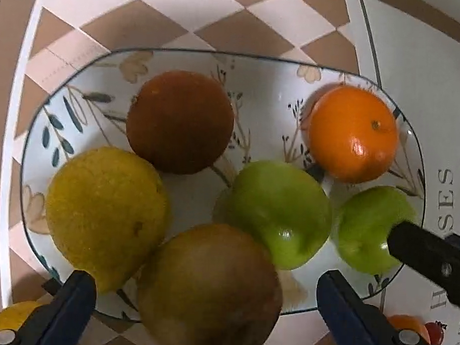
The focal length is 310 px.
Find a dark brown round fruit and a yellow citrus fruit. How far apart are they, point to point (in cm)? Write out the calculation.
Dark brown round fruit: at (181, 112), depth ≈ 14.1 cm
Yellow citrus fruit: at (108, 216), depth ≈ 12.1 cm
Gap in the image plane ≈ 5.5 cm
Depth gap = 14.1 − 12.1 = 2.0 cm
Straight-line distance = √(gap in the image plane² + depth gap²) = √(5.5² + 2.0²) = 5.9 cm
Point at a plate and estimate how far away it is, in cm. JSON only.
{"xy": [273, 94], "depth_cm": 19.7}
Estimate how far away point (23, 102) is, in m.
0.18
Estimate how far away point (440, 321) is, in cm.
22.9
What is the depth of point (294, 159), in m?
0.20
